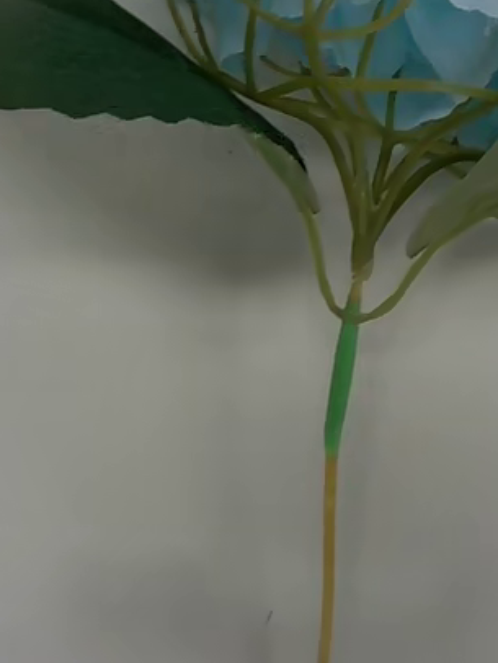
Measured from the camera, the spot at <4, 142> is 15.4 cm away.
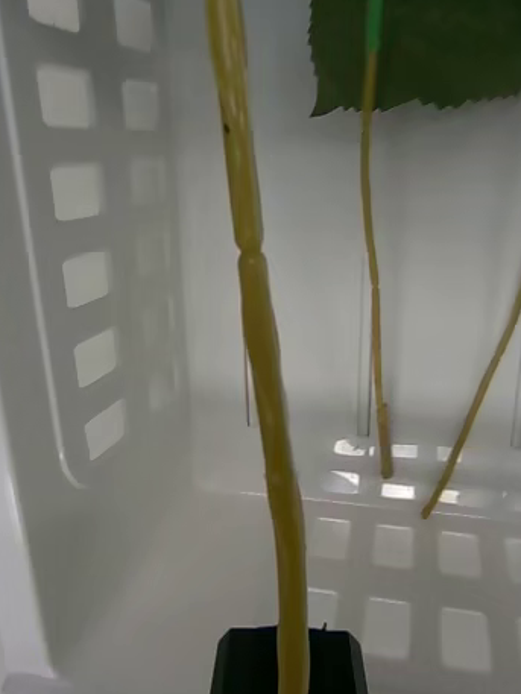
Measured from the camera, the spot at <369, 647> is 18.8 cm away.
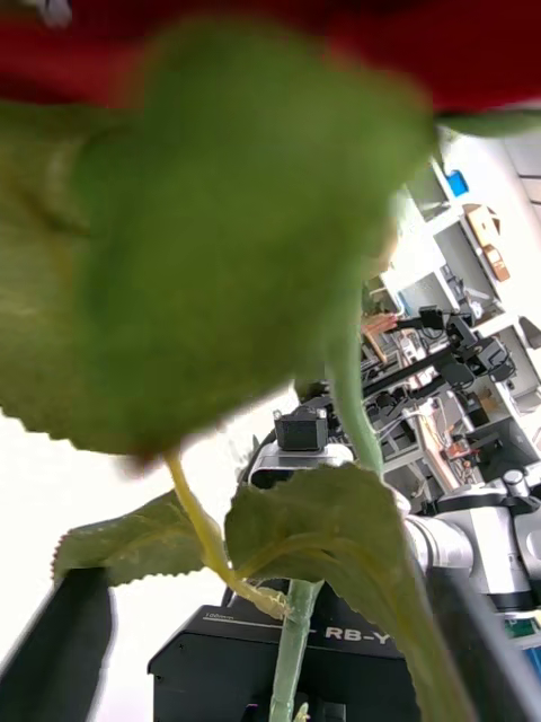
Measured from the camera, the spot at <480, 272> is 500.8 cm away.
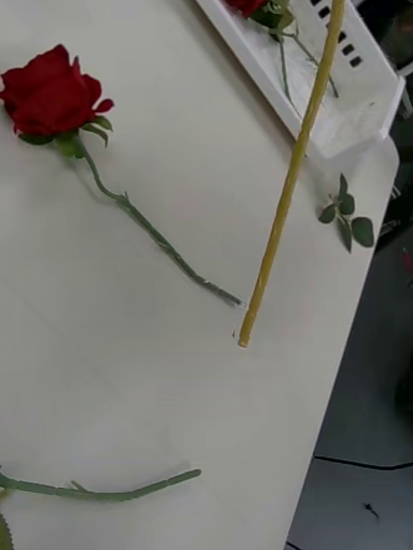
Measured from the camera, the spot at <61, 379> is 36.5 cm away.
